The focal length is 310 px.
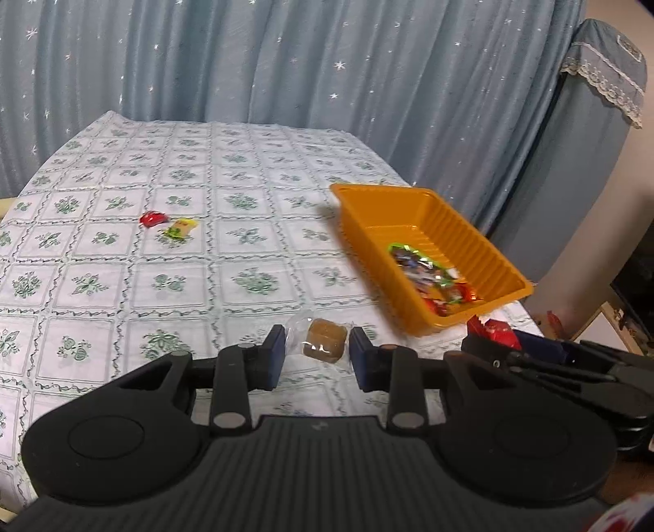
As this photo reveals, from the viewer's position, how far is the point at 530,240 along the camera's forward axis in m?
1.132

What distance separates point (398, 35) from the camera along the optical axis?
0.794m

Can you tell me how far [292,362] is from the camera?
0.276 metres

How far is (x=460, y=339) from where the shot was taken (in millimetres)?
340

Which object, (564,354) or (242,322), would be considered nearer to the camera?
(564,354)

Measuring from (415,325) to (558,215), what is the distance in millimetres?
1196

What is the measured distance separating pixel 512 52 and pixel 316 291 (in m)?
1.333

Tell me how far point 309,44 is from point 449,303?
809 millimetres

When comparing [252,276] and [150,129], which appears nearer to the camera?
[252,276]

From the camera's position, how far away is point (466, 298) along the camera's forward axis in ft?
1.254

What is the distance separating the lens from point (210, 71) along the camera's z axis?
68.7 centimetres

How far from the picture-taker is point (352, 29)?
2.303ft

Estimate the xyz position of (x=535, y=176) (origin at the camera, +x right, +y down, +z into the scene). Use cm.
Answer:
(93.7, -35.4, 104.1)

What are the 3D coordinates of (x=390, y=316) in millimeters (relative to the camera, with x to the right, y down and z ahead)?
(84, 68, 349)

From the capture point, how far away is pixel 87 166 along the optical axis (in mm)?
444

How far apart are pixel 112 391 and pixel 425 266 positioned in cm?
39.5

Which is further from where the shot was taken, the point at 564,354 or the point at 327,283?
the point at 327,283
